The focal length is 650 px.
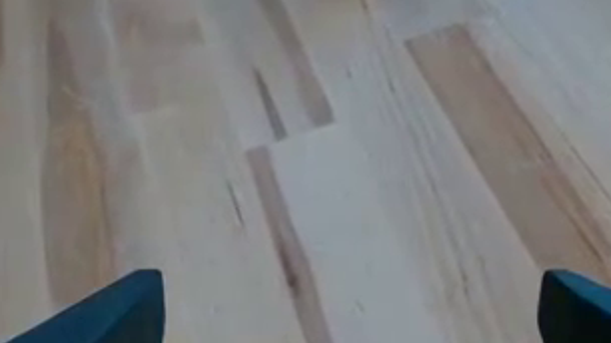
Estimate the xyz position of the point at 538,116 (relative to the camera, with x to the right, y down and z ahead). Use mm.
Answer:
(98, -23, 274)

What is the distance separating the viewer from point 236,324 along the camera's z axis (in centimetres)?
23.6

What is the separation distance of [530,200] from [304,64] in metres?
0.121

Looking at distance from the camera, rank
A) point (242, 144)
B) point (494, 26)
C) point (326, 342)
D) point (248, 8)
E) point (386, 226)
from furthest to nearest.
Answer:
1. point (248, 8)
2. point (494, 26)
3. point (242, 144)
4. point (386, 226)
5. point (326, 342)

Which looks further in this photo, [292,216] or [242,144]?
[242,144]

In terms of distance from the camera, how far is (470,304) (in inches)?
9.03

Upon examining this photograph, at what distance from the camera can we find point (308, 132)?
285 mm

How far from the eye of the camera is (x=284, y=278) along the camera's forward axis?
9.63 inches

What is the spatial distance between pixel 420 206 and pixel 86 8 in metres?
0.219

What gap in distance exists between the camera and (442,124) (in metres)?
0.278

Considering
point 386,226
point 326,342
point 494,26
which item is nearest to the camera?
point 326,342

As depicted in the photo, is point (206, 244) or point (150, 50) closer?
point (206, 244)

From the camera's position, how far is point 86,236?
26.7cm

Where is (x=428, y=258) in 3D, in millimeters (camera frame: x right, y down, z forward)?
(46, 33, 242)

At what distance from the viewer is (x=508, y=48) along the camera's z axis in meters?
0.299

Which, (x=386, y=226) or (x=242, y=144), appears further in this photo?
(x=242, y=144)

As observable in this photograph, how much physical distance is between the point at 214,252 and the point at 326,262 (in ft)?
0.147

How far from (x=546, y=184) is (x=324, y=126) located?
0.094 m

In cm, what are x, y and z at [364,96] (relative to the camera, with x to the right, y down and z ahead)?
(2.6, -3.3, 29.2)

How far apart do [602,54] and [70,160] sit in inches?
9.55

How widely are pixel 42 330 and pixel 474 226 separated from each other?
19.3cm

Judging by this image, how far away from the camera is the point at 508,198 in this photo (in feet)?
0.829

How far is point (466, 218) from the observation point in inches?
9.85
